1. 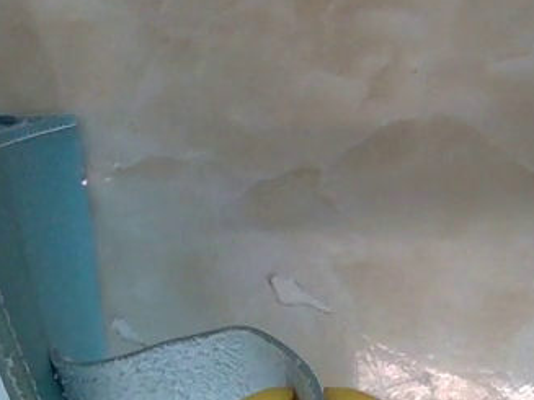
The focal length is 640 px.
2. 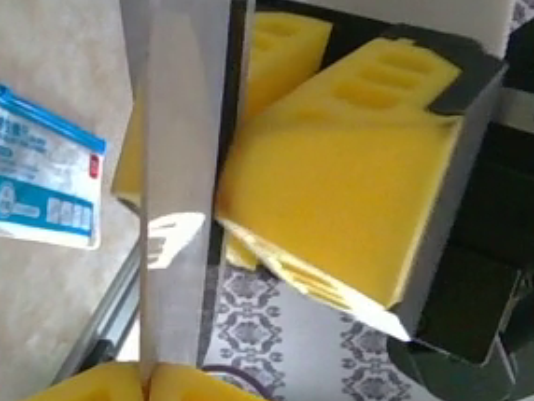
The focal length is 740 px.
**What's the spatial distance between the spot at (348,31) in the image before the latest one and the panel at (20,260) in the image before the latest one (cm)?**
about 8.1 centimeters

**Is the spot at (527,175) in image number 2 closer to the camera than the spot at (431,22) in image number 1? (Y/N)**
N

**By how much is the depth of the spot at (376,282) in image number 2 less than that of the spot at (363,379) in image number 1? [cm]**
2.8 centimeters

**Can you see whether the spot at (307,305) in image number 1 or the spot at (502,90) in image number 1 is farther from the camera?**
the spot at (307,305) in image number 1

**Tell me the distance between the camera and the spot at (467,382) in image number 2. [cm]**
about 28.5 centimeters

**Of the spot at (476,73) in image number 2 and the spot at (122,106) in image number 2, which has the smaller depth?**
the spot at (476,73) in image number 2

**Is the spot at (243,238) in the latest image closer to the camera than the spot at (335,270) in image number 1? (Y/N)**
Y

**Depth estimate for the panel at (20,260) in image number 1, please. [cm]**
about 12.8 centimeters

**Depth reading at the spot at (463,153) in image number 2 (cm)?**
about 14.3 centimeters

